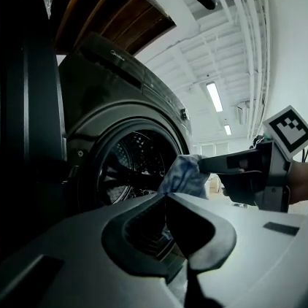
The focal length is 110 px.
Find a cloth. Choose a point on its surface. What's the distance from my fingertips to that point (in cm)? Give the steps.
Where the fingertips would meet: pixel (170, 191), depth: about 11.0 cm
Cloth: pixel (185, 175), depth: about 19.6 cm
Ahead = object depth - fingertip depth = 19.6 - 11.0 = 8.6 cm
Right of the fingertips: about 3.3 cm
Down from the fingertips: about 1.1 cm
Total distance = sqrt(ahead^2 + right^2 + down^2) = sqrt(8.6^2 + 3.3^2 + 1.1^2) = 9.3 cm
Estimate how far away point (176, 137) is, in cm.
42.2
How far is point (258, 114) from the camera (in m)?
2.840
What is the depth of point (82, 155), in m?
0.169
